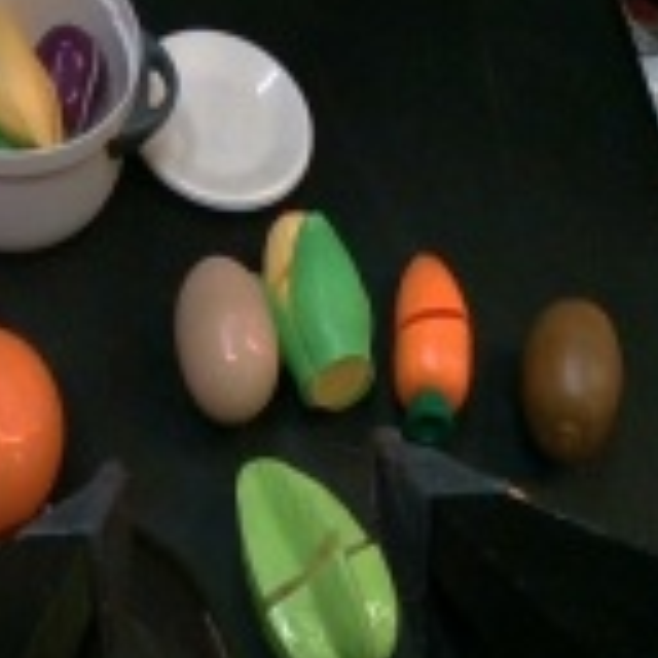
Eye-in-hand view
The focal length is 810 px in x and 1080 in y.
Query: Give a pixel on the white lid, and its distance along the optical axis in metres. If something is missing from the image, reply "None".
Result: (x=223, y=131), 0.435 metres
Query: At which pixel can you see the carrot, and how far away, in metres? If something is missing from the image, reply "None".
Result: (x=434, y=336), 0.376 metres
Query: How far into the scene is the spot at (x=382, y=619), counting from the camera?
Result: 0.297 metres
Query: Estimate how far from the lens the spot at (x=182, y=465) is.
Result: 0.341 metres
